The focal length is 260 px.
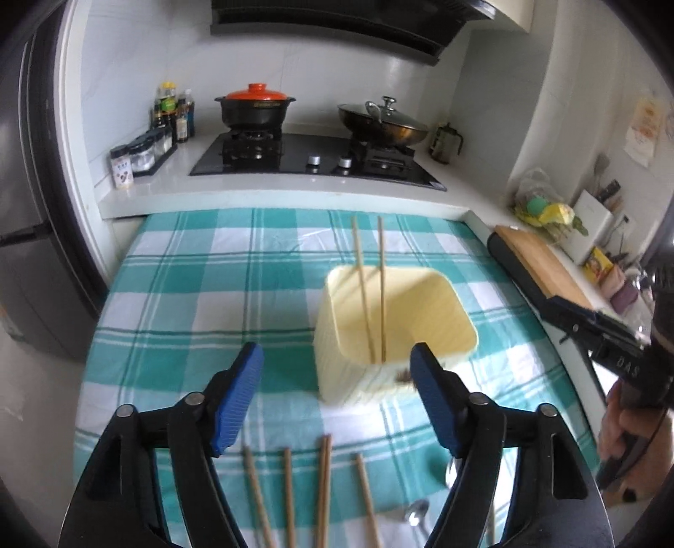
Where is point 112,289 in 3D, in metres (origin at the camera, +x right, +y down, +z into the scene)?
(-0.402, 0.019, 0.344)

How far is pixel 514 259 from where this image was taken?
20.71 inches

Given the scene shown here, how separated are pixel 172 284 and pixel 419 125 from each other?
0.802 meters

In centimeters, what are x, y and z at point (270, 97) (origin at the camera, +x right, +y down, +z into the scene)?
(-18.2, -51.3, 59.0)

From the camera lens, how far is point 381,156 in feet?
2.521

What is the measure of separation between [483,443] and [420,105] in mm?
1262

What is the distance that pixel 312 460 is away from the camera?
0.244 m

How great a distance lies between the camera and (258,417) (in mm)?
270

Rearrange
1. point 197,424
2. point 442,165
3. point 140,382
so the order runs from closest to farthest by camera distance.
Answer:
point 197,424
point 140,382
point 442,165

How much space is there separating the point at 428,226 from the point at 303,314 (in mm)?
428

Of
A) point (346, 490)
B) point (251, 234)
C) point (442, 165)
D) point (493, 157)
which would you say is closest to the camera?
point (346, 490)

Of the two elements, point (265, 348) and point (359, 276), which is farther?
point (265, 348)

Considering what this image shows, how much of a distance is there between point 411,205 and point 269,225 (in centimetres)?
36.3

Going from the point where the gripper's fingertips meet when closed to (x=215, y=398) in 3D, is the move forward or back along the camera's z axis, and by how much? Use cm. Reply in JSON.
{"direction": "back", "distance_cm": 5.4}

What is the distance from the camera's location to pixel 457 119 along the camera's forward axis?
0.927 m

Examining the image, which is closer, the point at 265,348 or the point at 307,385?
the point at 307,385

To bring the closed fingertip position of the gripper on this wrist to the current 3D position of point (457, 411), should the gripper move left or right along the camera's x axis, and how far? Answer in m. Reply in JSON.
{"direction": "right", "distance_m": 0.041}

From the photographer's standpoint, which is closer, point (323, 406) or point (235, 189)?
point (323, 406)

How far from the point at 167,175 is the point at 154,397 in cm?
56.3

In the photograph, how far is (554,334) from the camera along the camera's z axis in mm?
403

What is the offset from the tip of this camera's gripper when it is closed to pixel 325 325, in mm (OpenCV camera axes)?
(-10, 14, 145)

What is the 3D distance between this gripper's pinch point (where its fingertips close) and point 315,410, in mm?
204

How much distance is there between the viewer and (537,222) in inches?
26.46

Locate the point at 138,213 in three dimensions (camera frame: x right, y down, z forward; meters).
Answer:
(-0.475, -0.159, 0.484)

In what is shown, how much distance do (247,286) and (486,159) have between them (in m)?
0.973

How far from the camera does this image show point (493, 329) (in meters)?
0.430

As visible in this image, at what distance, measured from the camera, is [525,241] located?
57.4 cm
